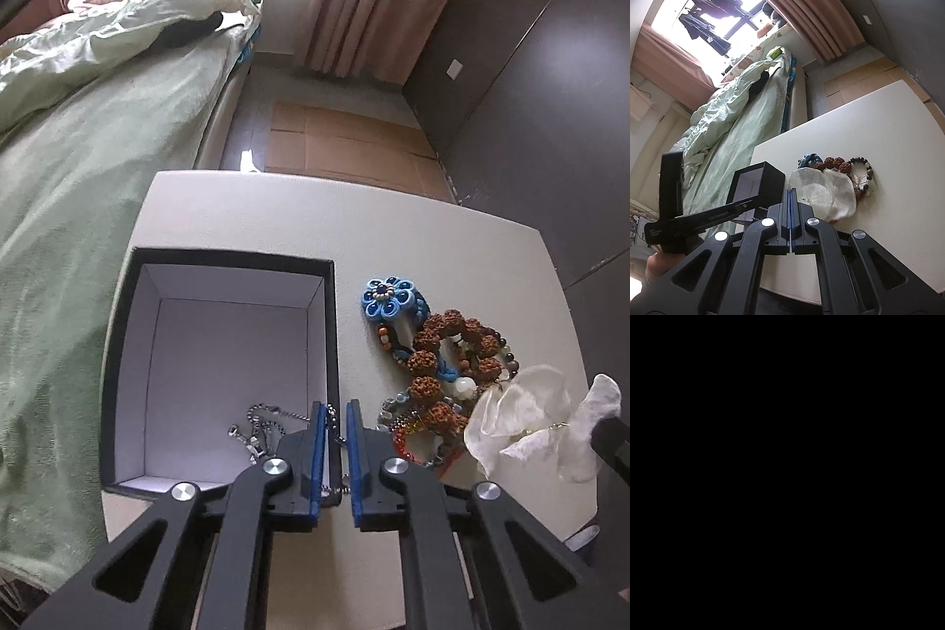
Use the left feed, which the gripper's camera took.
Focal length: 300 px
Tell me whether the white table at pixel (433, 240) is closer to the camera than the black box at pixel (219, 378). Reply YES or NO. NO
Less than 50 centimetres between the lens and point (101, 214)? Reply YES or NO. YES
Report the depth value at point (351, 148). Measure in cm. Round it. 98
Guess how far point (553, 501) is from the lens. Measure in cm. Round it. 17
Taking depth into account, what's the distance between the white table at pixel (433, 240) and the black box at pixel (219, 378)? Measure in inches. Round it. 8
